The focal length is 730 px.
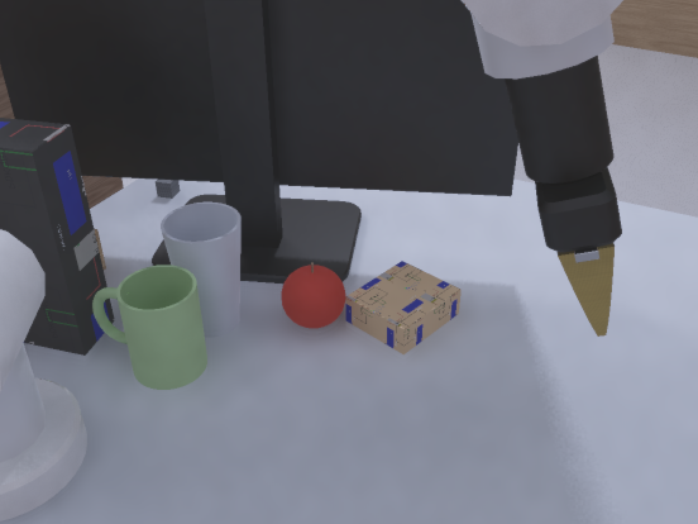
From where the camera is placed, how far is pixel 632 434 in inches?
23.74

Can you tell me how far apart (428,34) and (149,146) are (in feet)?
1.05

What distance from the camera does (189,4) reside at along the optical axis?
0.70 metres

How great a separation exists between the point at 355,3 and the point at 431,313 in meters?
0.30

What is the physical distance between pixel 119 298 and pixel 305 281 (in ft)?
0.56

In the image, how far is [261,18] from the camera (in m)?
0.67

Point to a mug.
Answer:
(158, 333)

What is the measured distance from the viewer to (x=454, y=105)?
28.54 inches

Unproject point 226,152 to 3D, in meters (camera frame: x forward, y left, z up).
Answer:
(0.753, 0.127, 0.114)

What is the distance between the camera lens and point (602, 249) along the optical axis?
0.46 metres

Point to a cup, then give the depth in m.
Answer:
(209, 258), 0.641 m

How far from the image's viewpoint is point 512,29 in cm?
38.7

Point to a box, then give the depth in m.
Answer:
(402,306), 0.690 m

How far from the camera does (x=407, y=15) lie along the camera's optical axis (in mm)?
682

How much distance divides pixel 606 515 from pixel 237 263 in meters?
0.36

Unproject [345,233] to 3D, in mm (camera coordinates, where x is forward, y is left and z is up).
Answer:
(837, 4, 32)

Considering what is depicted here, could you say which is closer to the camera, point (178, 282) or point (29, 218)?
point (29, 218)

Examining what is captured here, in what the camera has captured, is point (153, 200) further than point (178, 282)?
Yes

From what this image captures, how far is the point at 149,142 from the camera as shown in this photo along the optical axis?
0.79 m
